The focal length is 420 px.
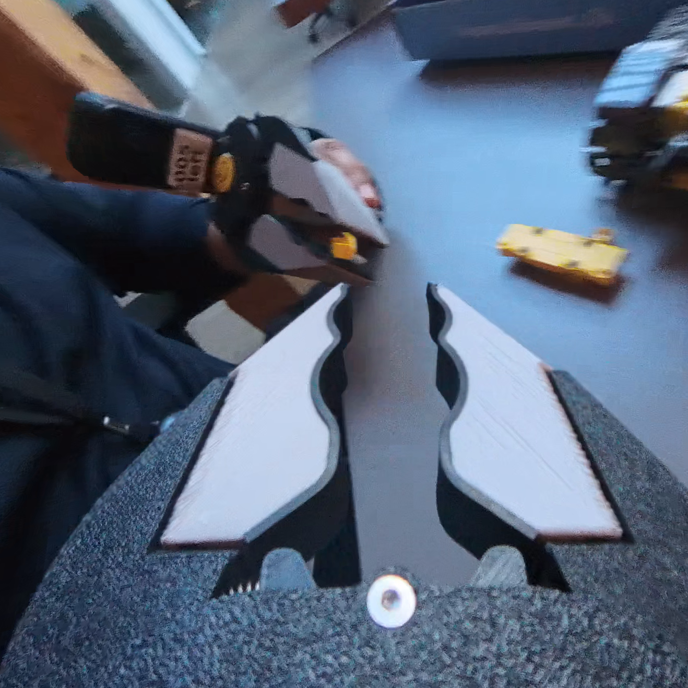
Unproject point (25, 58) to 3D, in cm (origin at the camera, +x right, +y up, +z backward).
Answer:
(-50.2, 46.0, -73.1)

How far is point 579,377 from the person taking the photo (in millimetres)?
204

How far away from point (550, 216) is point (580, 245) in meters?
0.05

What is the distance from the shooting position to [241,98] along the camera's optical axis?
3.23 meters

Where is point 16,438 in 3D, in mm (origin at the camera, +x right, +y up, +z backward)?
(-181, -52, -264)

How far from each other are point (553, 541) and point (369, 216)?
0.607 feet

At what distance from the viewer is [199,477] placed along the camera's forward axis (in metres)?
0.07

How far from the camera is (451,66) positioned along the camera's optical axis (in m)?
0.43

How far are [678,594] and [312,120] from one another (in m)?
0.60

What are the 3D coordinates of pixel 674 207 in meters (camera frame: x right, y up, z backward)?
(0.192, 0.079, -0.219)

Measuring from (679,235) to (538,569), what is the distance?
0.770 ft

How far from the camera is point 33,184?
40.0 cm

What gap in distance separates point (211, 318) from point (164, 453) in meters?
1.80

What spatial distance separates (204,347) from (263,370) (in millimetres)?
1674

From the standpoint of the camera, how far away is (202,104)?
12.247 ft

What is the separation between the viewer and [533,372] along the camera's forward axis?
91 millimetres

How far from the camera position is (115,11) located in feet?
12.17

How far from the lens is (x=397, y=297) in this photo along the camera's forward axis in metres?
0.30
